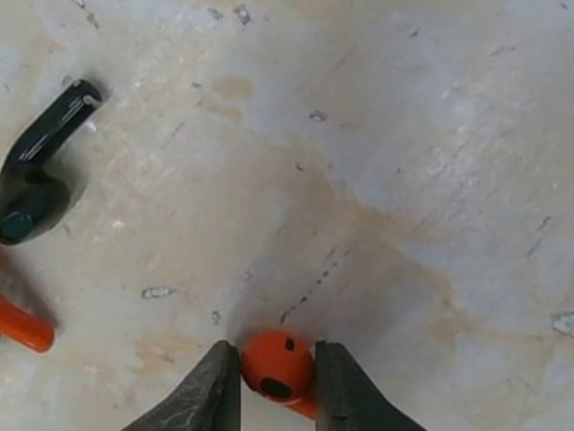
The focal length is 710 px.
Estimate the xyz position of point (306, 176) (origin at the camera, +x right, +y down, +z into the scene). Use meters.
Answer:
(0.004, -0.007, 0.136)

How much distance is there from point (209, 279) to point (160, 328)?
16 mm

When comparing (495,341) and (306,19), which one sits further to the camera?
(495,341)

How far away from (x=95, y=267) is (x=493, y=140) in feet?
0.270

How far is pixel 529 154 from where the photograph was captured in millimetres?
132

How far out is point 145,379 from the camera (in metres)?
0.154

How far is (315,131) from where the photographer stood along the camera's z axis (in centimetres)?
13.2

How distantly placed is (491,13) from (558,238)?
1.77 inches

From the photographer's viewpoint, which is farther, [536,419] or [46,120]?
[536,419]

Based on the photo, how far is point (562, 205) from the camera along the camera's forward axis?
135mm

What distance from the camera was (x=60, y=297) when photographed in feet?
0.486

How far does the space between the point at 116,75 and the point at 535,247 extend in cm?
8.6

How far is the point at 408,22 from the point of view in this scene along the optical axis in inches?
4.91

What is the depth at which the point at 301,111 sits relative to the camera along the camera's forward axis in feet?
0.431

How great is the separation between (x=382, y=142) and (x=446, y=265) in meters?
0.028

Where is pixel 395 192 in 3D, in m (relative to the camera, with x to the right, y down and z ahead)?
(0.021, -0.004, 0.136)

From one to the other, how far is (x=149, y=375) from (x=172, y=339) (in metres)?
0.011

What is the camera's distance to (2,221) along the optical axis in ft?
0.418

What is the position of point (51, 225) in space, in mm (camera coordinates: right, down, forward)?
(-44, 2, 134)

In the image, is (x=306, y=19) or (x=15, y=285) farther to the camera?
(x=15, y=285)

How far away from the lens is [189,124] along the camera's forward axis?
5.26 inches
